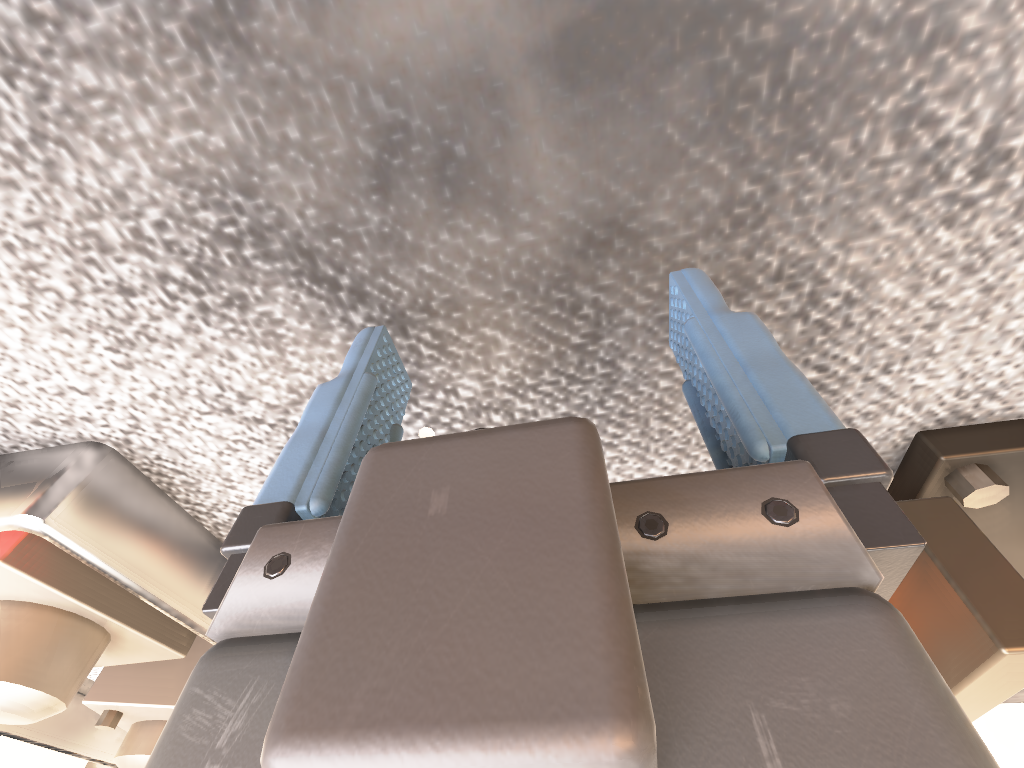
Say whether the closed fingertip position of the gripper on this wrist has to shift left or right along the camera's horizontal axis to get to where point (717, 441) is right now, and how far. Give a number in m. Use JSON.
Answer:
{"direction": "right", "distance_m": 0.047}

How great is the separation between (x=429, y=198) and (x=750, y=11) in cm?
10.2

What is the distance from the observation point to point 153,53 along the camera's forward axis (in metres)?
0.13

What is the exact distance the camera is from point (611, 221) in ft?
0.51

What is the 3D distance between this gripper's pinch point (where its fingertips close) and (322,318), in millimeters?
85

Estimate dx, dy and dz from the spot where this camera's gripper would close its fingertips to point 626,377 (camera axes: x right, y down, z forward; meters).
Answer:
(0.045, 0.015, 0.040)

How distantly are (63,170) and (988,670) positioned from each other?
355 millimetres

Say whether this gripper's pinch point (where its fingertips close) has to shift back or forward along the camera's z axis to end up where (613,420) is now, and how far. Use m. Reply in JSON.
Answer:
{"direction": "forward", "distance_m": 0.057}

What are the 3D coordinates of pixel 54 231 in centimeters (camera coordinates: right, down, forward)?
(-16.2, -5.4, 15.9)

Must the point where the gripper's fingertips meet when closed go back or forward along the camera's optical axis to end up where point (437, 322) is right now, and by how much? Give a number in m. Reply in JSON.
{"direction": "forward", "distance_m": 0.024}

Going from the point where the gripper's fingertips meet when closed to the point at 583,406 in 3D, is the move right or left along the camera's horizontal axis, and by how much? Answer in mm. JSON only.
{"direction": "right", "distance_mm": 27}

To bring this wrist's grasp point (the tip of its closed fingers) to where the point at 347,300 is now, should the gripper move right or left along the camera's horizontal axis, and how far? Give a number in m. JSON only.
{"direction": "left", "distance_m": 0.070}

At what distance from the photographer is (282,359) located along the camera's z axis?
0.19m

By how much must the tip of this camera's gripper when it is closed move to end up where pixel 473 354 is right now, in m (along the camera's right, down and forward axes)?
(-0.022, 0.005, 0.034)

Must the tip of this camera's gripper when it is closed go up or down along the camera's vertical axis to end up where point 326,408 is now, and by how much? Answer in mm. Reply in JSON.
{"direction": "down", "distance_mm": 24}

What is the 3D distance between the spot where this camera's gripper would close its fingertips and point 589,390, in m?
0.06

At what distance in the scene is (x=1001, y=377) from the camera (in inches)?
7.64

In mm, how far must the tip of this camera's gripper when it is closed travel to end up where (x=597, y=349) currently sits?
43

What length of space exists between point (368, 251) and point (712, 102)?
0.392ft

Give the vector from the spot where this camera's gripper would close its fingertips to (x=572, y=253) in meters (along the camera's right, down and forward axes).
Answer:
(0.016, -0.029, 0.004)
